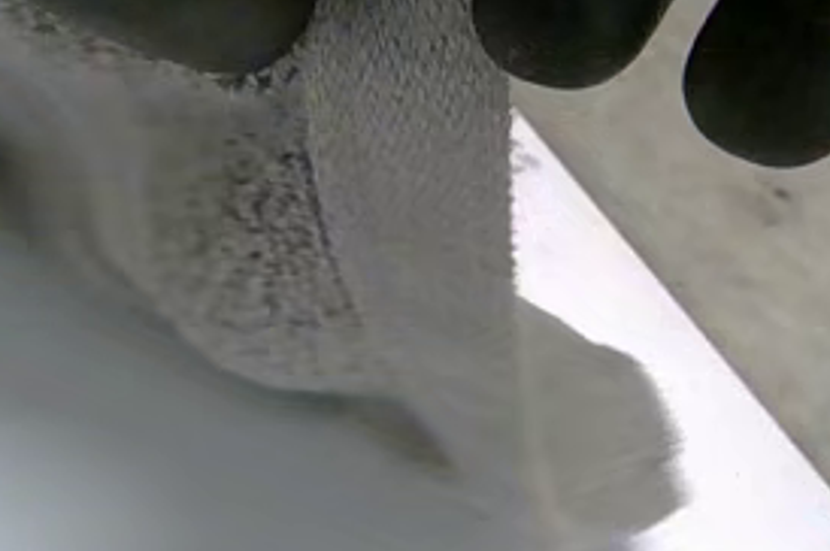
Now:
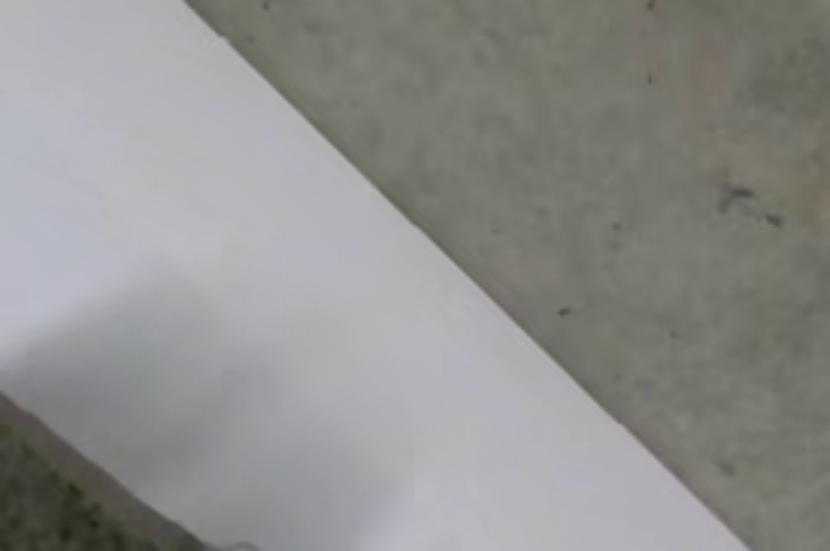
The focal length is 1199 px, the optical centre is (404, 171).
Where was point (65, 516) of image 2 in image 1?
moved
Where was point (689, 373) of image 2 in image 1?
out of view
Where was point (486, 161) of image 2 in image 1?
out of view
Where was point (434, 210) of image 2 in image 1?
out of view
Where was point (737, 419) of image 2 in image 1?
out of view
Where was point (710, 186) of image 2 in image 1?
out of view
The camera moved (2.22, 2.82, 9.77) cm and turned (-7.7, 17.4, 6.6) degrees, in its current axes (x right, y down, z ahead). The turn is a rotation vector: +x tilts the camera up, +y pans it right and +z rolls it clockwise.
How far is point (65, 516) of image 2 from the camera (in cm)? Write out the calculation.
In image 1: it moved, so can't triangulate
Estimated depth: about 29.9 cm
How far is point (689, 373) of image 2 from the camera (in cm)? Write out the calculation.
In image 1: out of view, so can't triangulate
Estimated depth: about 51.4 cm
